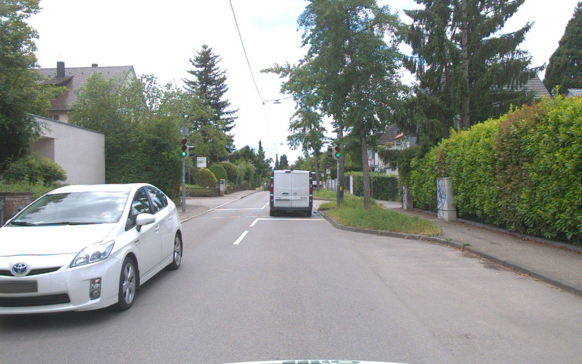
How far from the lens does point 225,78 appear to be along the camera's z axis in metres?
67.7

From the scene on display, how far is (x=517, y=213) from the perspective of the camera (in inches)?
481

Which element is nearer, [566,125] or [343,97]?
[566,125]

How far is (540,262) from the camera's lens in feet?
28.3

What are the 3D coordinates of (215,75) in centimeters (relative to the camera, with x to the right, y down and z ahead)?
(-1142, -1406, 6982)

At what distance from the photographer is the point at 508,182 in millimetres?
12567

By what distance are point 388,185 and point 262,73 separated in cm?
1630

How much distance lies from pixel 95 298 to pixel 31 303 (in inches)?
49.9

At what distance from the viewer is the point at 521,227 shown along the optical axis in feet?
40.1

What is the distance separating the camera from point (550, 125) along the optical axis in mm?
10745

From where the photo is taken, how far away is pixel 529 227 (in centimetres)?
1214

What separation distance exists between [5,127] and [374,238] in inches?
461

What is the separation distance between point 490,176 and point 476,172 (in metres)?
1.07

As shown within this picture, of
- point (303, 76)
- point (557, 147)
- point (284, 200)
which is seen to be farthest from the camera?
point (303, 76)

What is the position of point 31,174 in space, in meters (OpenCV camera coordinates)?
(-7.56, -0.13, 13.98)

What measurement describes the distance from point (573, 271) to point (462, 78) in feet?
47.7

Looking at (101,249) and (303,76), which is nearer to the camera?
(101,249)

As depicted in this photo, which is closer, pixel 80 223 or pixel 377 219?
pixel 80 223

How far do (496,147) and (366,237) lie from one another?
410 centimetres

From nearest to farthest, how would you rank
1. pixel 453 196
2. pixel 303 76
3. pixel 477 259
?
pixel 477 259, pixel 453 196, pixel 303 76

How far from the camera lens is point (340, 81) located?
16.7 m

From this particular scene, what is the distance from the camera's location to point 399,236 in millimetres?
13237

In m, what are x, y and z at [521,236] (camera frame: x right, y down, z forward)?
(5.59, 1.35, 12.12)
